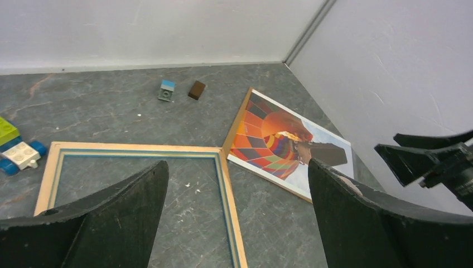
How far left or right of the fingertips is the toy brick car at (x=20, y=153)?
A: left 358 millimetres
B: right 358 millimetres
A: left 358 millimetres

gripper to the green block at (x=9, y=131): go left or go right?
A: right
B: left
B: left

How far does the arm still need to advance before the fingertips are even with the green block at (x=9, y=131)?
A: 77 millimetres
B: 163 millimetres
B: 163 millimetres

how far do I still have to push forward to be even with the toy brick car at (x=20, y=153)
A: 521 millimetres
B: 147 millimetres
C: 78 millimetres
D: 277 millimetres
B: 147 millimetres

